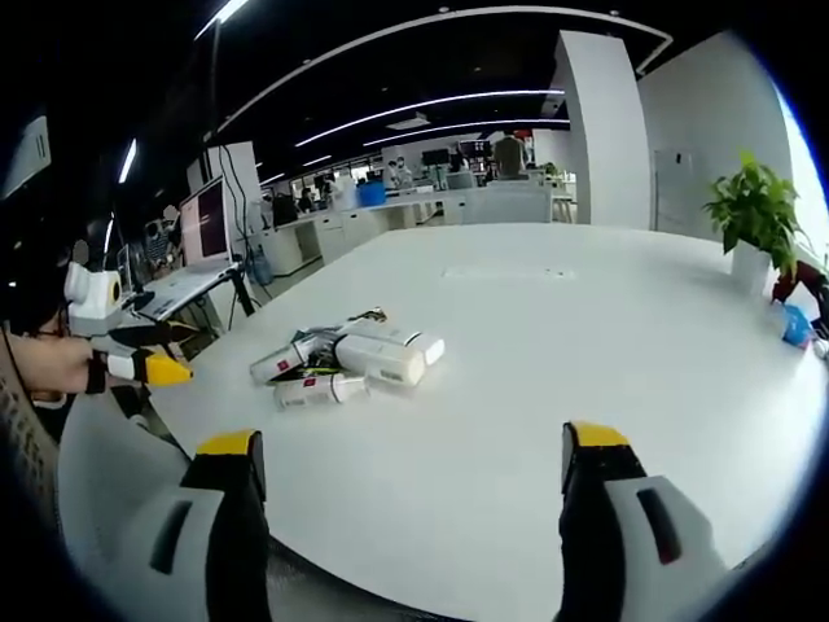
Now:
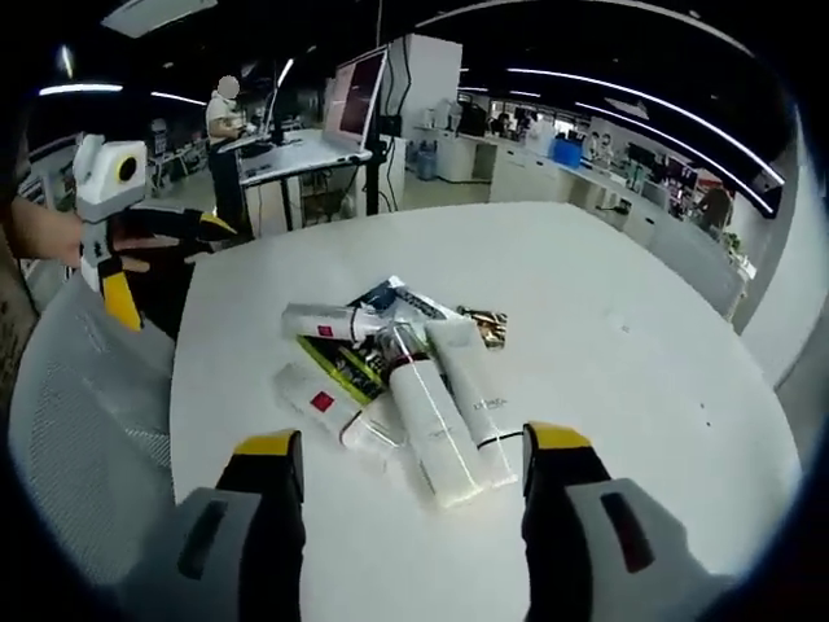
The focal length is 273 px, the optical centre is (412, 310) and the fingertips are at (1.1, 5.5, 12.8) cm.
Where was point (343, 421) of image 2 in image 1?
[328, 381]
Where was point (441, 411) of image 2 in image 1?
[373, 342]
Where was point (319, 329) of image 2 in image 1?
[279, 366]
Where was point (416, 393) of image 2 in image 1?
[354, 343]
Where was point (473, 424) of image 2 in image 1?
[394, 340]
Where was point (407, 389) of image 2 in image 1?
[349, 348]
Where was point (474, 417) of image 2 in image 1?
[393, 338]
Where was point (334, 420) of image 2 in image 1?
[323, 383]
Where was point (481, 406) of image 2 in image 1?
[392, 335]
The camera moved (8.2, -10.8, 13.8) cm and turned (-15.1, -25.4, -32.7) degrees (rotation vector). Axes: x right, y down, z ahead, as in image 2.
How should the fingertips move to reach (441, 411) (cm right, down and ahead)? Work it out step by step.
Same point in image 1: (373, 342)
Lens distortion: small
Corrected for the turn = (373, 342) rotated by (15.1, 25.4, 32.7) degrees = (500, 280)
Disparity in y = 280 - 411 = -131 px
Pixels from centre = 280 - 310 = -30 px
Depth = (focal length · move down - pixels from centre · move ahead) / disparity = (273 · (-10.8) - (-30) · 13.8) / (-131) = (-2948.4 - (-414)) / (-131) = -2534.4 / (-131) = 19.3 cm
Right of the camera ≈ 2.1 cm
Down from the camera ≈ 7.6 cm
Offset = (right, down, depth) - fingertips = (2.1, 7.6, 19.3) - (1.1, 5.5, 12.8) = (1.0, 2.1, 6.5) cm
If I closed now, would that point be between the fingertips? no
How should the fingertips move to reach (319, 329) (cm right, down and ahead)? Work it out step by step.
Same point in image 1: (279, 366)
Lens distortion: too large to triangulate
Depth ≈ 27.0 cm
Right of the camera ≈ -9.7 cm
Down from the camera ≈ 2.0 cm
Offset = (right, down, depth) - fingertips = (-9.7, 2.0, 27.0) - (1.1, 5.5, 12.8) = (-10.8, -3.5, 14.2) cm
If I closed now, would that point be between the fingertips? no
